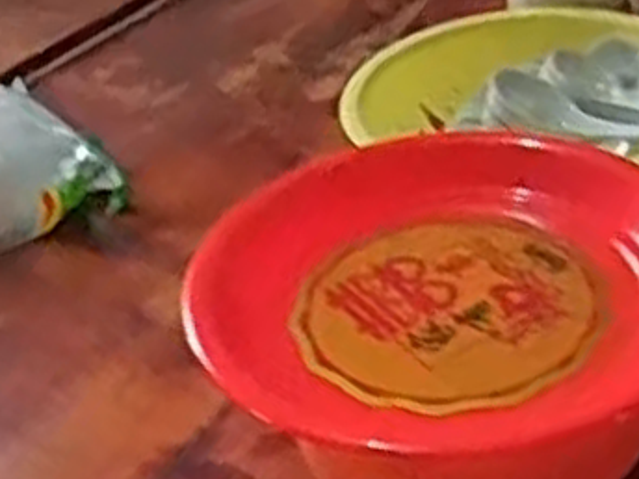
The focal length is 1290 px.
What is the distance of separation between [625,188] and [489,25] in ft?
0.961

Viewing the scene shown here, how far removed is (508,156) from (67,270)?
326 millimetres

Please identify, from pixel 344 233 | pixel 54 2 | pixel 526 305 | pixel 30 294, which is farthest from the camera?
pixel 54 2

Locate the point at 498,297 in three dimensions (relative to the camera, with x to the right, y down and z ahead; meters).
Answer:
(0.089, 0.029, 0.634)

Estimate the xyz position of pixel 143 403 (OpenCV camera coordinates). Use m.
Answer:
(-0.098, 0.093, 0.737)

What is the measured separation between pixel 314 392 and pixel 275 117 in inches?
15.87

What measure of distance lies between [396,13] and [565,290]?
1.796ft

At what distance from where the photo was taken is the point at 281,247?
0.677 m

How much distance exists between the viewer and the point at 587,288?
632mm

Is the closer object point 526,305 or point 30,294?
point 526,305

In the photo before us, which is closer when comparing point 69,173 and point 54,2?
point 69,173

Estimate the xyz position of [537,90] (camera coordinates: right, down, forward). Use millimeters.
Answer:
(141, -97, 830)

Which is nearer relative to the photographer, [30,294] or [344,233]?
[344,233]

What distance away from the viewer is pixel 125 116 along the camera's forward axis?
1.147 metres

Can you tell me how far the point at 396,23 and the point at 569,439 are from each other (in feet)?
2.041

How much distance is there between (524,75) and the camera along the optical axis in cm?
83.7

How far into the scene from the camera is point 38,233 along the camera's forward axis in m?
0.899

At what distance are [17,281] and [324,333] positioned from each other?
314 mm

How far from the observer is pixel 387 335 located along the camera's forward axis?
24.68 inches

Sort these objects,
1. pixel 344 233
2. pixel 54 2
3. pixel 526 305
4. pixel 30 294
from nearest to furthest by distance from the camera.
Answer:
pixel 526 305 → pixel 344 233 → pixel 30 294 → pixel 54 2

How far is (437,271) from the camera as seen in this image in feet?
2.166

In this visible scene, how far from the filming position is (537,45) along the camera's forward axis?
94.1 cm

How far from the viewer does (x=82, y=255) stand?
0.892 metres
